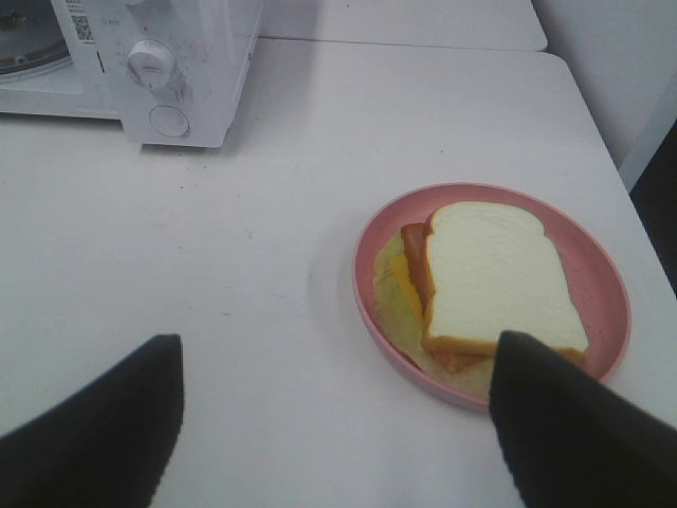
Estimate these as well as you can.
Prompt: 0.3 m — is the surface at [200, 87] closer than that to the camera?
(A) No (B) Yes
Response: (A) No

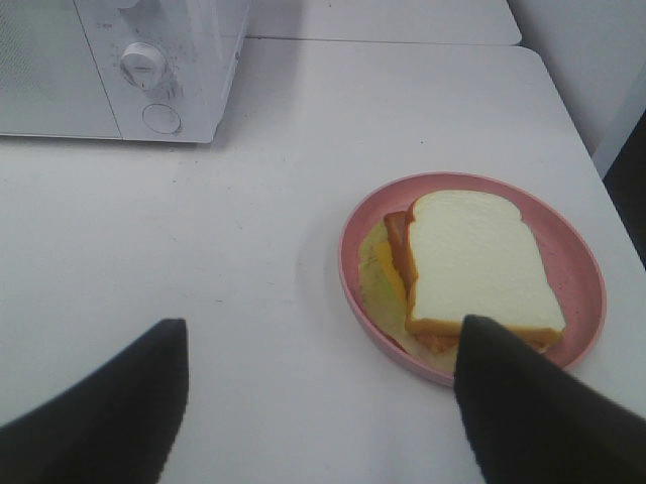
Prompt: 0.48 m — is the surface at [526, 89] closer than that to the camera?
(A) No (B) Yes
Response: (A) No

